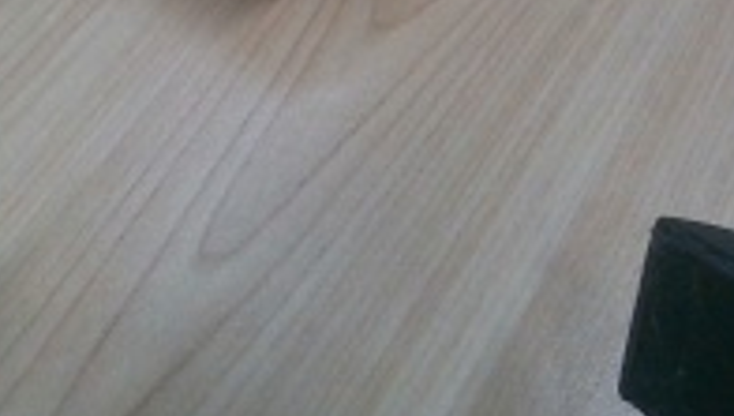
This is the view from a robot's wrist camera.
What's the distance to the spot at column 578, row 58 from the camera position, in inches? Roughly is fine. Looks like 6 in.
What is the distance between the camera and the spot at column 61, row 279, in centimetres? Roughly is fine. It's roughly 13 cm from the lens.
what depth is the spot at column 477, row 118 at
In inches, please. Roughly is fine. The spot at column 477, row 118 sits about 6 in away.
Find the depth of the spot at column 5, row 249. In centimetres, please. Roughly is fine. 13 cm, roughly.
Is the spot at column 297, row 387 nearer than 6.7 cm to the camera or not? Nope.
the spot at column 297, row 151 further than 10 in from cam Nope.
